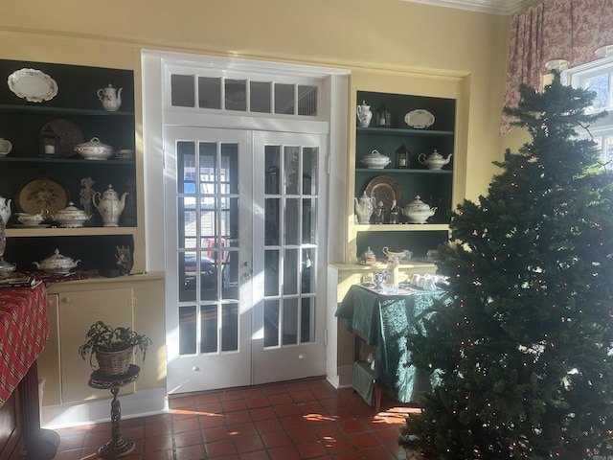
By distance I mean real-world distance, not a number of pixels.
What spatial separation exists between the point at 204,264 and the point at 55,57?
1723 mm

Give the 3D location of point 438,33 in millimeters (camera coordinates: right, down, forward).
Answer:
(1089, -1627, 3770)

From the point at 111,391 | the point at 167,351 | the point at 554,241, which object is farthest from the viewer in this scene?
the point at 167,351

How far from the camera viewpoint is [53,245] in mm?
3320

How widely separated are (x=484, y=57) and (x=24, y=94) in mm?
3548

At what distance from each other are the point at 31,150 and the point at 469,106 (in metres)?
3.43

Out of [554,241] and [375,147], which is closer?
[554,241]

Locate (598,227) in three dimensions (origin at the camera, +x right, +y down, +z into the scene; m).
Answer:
(1.07, -0.01, 1.67)

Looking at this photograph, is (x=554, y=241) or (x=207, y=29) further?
(x=207, y=29)

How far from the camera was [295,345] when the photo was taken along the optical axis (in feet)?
12.4

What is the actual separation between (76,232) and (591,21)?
3.73 meters

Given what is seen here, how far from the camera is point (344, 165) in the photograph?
147 inches

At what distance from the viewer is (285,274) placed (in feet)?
12.3

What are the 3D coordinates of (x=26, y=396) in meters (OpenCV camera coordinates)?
(-1.55, 0.92, 2.53)

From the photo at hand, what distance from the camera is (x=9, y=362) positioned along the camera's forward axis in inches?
74.7

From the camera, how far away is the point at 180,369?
350 cm

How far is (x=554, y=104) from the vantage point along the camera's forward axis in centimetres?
176

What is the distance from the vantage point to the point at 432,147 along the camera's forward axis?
13.6ft

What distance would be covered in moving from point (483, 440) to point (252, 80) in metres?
2.90

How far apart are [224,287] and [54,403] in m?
1.36

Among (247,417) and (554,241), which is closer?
(554,241)

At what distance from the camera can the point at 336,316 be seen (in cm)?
362

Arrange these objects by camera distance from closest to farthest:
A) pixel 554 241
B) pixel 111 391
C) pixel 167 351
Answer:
pixel 554 241 < pixel 111 391 < pixel 167 351
